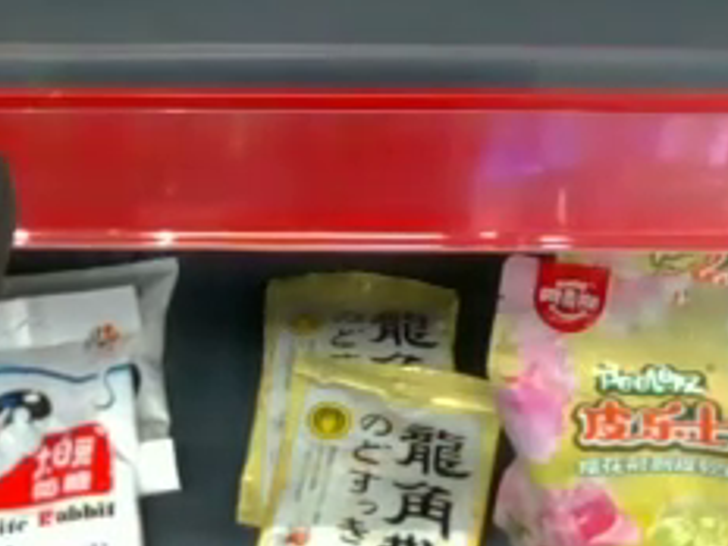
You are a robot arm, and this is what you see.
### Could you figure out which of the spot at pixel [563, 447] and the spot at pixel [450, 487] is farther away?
The spot at pixel [450, 487]

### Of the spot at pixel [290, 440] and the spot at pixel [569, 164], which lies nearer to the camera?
The spot at pixel [569, 164]

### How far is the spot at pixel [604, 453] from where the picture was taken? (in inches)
~21.8 inches

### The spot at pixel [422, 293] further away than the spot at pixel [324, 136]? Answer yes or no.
Yes

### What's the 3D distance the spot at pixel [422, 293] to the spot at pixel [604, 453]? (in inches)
~9.1 inches

